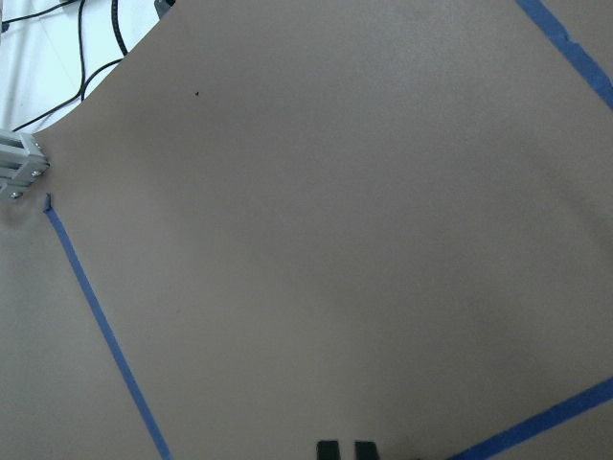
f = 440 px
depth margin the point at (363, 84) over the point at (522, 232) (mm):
42
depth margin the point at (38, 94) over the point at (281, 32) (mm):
244
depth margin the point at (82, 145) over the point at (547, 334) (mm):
144
